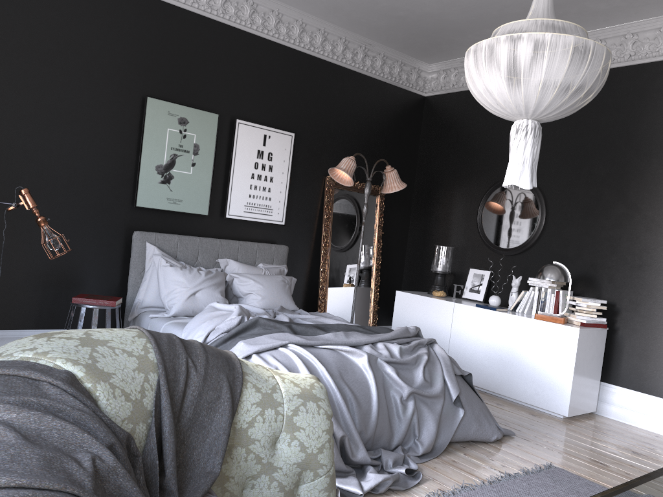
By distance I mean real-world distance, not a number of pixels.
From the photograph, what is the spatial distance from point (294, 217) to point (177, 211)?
1.48 meters

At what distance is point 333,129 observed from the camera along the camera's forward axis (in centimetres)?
697

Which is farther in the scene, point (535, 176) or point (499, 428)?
point (499, 428)

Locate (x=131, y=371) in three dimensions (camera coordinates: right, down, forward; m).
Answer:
(-0.50, 0.28, 1.45)

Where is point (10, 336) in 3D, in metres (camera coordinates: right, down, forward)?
(-2.79, 0.67, 4.99)

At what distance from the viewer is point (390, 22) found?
21.1ft

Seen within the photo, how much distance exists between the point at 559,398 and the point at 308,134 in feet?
12.9

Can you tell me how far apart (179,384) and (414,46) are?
6.41 metres

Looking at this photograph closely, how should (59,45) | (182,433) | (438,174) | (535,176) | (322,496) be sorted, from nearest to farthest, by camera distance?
(182,433) → (322,496) → (535,176) → (59,45) → (438,174)

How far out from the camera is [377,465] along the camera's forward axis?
3.67 m

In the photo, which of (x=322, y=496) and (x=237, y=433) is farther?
(x=322, y=496)

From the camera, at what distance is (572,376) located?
5.35 m

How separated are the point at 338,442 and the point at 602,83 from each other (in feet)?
8.26

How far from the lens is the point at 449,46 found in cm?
693

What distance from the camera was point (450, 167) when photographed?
294 inches

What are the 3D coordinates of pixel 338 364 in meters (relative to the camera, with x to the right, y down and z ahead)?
(0.05, 0.71, 3.91)

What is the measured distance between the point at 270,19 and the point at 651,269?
4.66 meters

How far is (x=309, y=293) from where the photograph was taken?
701cm

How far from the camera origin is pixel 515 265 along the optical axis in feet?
21.8

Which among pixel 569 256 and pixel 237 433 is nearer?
pixel 237 433

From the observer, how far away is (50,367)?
49.0 inches

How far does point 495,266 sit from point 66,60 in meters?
5.00

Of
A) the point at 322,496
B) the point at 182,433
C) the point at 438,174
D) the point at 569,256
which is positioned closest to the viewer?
the point at 182,433
